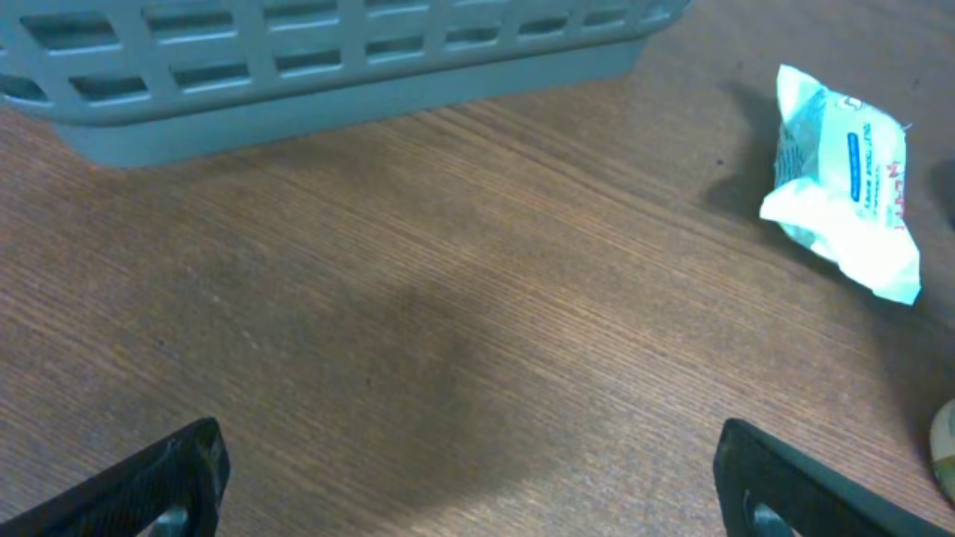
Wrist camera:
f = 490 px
sideways offset the package vs gripper
No need to be exact. Use a full sentence. Answer: The arm's lateral step to align the jaws with the package is 6 inches right.
Give the along-axis distance from the fingertip plane to the package. No need to be exact. Use a full sentence. Answer: Only counting the approach direction, the package is forward of the fingertip plane by 5 inches.
